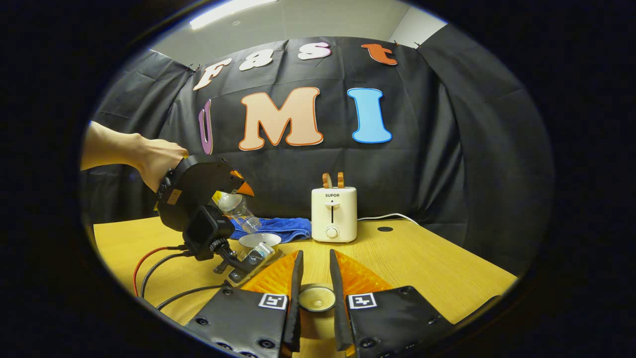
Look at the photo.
distance camera to point [241, 292]	6 centimetres
depth at point [283, 169]	66 centimetres
d_depth(point [312, 98], point [305, 242])	18 centimetres
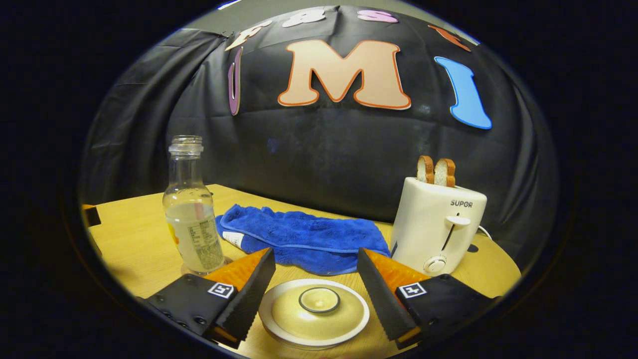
distance camera to point [363, 144]	40 centimetres
depth at point [276, 77]	41 centimetres
d_depth(point [210, 164], point [387, 176])	25 centimetres
